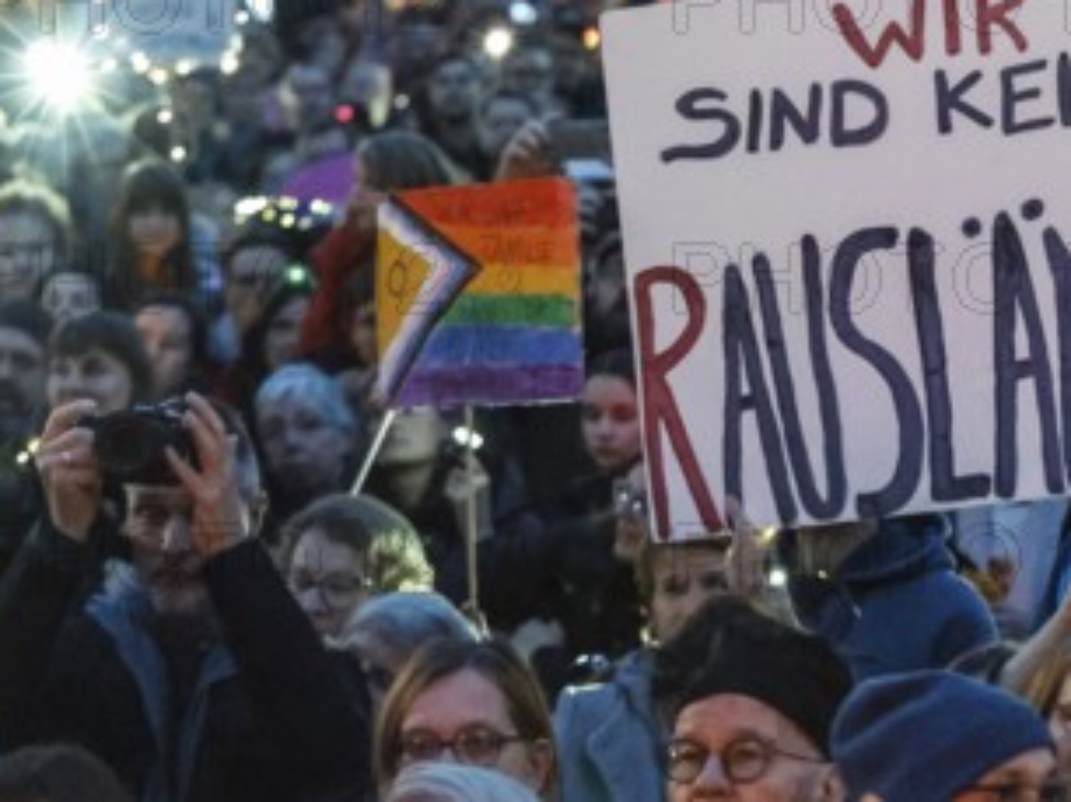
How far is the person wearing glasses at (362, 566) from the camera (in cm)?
832.8
